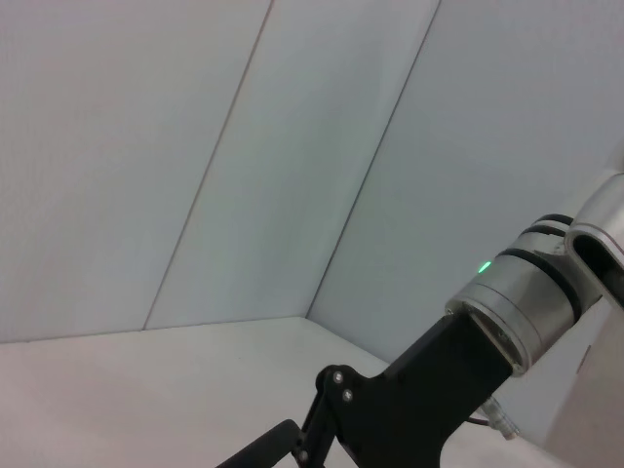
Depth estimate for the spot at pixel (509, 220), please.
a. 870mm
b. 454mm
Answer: a. 870mm
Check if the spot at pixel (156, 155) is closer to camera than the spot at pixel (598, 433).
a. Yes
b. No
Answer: a. Yes
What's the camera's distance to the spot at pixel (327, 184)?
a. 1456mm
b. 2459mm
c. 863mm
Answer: c. 863mm
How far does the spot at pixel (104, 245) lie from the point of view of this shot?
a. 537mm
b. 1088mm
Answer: a. 537mm
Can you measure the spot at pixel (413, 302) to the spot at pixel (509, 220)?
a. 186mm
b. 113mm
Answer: a. 186mm
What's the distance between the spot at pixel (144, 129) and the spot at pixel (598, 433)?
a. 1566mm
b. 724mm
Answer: b. 724mm
